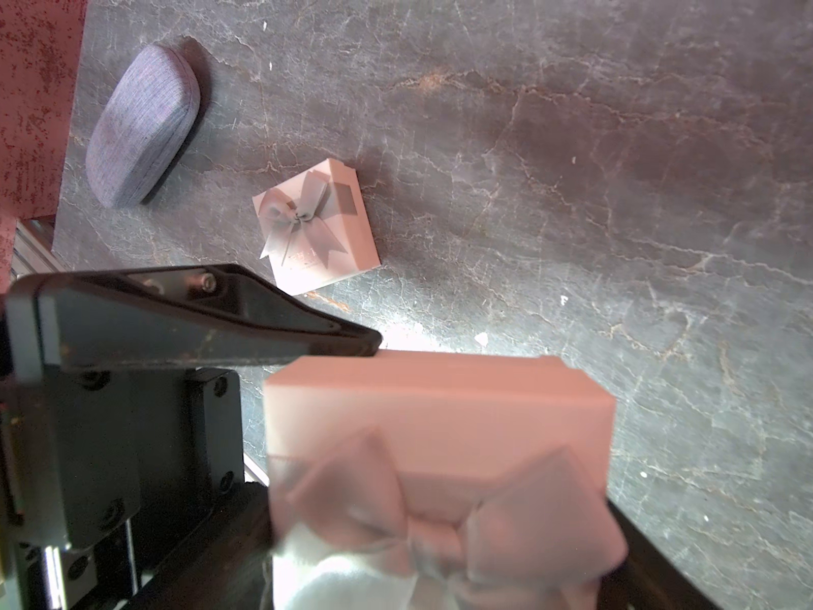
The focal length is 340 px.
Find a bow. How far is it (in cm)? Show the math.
Location: (534, 545)
Endpoints: (290, 508), (623, 538)
Size in the image = √((623 - 290)² + (538 - 508)²) = 334 px
True size ≈ 6.7 cm
Depth = focal length · true size / size in the image = 340 · 6.7 / 334 = 6.8 cm
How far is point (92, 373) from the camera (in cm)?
9.6
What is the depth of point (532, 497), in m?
0.067
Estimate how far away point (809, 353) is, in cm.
17.9
